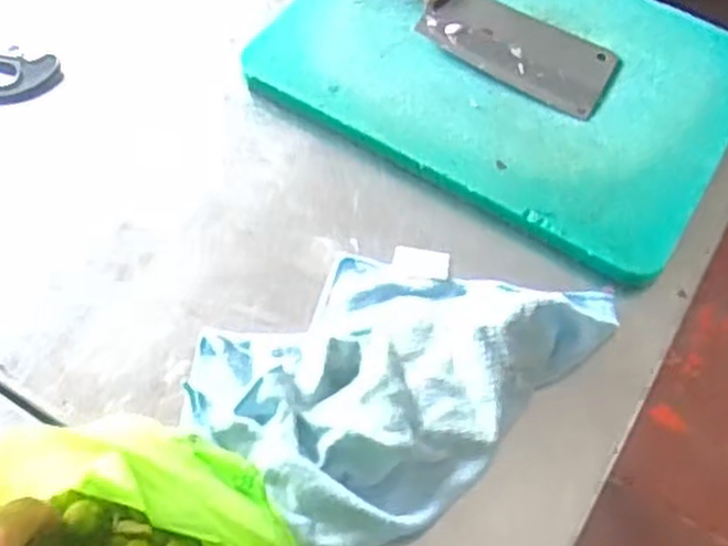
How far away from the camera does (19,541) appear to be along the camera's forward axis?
0.44m

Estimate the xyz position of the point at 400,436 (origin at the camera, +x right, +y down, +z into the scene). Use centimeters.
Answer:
(2.4, 10.4, 55.9)

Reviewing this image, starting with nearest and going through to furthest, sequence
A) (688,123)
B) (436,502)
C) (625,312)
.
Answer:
1. (436,502)
2. (625,312)
3. (688,123)

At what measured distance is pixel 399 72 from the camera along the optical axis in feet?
2.37

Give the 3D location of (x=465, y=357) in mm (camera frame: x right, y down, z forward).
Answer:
(71, 58, 601)

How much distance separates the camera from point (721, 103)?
2.398ft

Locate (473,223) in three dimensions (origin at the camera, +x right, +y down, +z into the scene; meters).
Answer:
(0.085, -0.038, 0.673)

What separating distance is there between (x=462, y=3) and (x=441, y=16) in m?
0.03

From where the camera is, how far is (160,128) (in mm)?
709

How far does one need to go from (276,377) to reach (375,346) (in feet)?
0.27

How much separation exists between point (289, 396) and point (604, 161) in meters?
0.32

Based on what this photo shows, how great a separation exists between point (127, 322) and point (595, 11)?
49.0cm

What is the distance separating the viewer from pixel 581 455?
0.58 m

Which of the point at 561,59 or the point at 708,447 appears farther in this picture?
the point at 708,447

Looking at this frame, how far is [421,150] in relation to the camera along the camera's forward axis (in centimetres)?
68.6

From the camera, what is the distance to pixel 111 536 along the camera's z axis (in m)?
0.52

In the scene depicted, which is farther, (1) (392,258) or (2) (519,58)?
(2) (519,58)

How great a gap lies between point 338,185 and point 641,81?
0.28 meters

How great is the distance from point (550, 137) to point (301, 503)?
358 millimetres

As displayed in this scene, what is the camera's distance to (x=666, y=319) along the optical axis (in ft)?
2.11

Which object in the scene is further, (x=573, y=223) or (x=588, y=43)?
(x=588, y=43)

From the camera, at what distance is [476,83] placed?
727mm

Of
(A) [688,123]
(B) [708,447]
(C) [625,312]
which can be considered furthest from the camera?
(B) [708,447]
